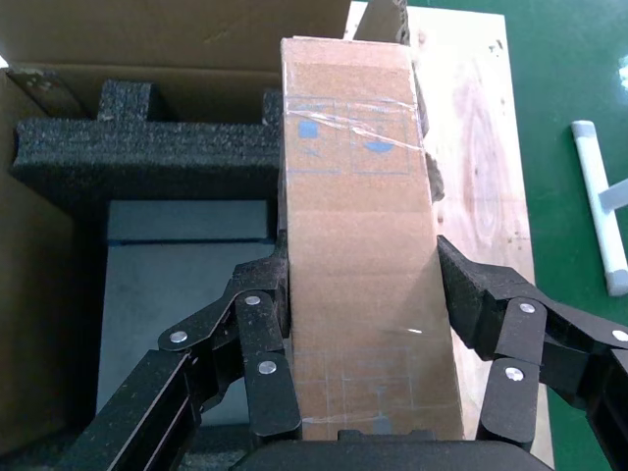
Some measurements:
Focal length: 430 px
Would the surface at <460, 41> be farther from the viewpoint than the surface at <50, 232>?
Yep.
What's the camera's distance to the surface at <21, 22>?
That's 12.9 in.
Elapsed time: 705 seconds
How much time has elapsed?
705 seconds have elapsed.
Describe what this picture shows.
A black two-fingered gripper holds a taped brown cardboard box beside a larger open carton with dark foam and a grey object inside, with a wooden board and a green floor to the right.
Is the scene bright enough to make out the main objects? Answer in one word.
Yes
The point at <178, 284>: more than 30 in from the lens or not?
Nope.
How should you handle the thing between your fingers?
Grip it firmly enough to hold it steady, but not so hard that the cardboard gets crushed.
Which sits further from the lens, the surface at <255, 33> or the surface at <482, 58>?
Looks like the surface at <482, 58>.
